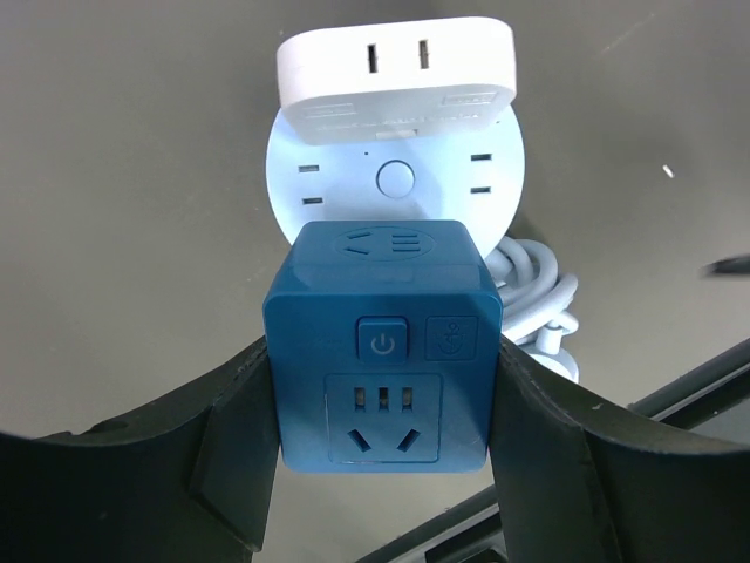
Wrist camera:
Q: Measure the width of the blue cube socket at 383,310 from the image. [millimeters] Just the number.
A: 58
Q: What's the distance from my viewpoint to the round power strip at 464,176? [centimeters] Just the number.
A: 17.8
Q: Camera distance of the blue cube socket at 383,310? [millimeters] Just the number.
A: 110
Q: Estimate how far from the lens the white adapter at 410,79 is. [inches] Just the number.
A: 4.5
